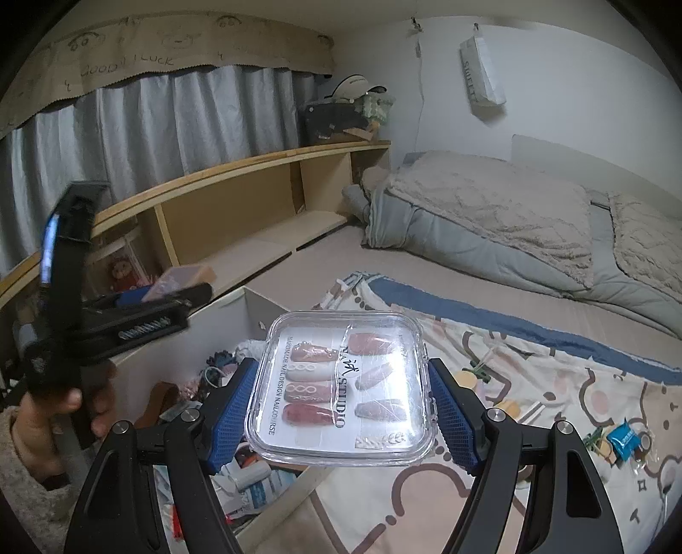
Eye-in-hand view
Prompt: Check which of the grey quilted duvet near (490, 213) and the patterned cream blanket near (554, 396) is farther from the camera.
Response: The grey quilted duvet.

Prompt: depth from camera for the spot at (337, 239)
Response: Approx. 860 mm.

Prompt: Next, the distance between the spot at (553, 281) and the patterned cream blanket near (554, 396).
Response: Approx. 390 mm.

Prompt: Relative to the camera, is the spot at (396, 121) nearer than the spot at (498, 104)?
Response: No.

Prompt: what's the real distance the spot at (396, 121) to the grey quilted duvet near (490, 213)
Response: Approx. 677 mm.

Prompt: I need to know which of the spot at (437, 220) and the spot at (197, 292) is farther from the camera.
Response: The spot at (437, 220).

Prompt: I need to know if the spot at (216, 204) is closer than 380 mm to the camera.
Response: No.

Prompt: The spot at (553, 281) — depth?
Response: Approx. 545 mm.

